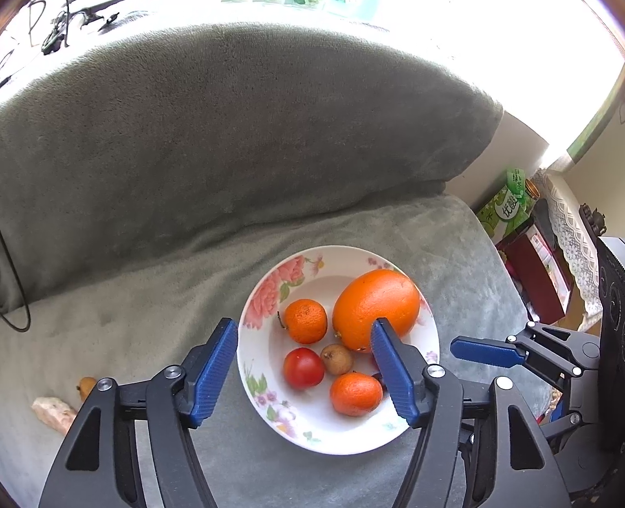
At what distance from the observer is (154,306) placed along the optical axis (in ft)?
0.610

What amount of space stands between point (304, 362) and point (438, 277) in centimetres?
20.0

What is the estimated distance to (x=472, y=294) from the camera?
0.283m

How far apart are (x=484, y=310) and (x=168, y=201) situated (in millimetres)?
383

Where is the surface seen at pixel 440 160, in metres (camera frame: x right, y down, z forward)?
(0.175, -0.128, 0.294)

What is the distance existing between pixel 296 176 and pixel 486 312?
0.971 feet

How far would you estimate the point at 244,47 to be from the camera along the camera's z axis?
10.2 cm

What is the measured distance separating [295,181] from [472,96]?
0.233 meters

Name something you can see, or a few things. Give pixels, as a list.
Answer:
- pale peeled citrus segment [55,410]

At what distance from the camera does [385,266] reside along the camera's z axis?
9.22 inches

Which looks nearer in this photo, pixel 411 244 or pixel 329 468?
pixel 329 468

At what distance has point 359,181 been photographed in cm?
27.6

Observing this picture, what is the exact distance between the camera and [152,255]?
0.710 ft

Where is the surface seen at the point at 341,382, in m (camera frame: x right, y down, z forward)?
(0.022, 0.096, 0.170)

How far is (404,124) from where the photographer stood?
21.5 centimetres

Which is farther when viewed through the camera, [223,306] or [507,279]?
[507,279]

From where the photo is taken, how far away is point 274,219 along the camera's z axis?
0.860 feet

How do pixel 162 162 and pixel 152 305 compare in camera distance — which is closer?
pixel 162 162
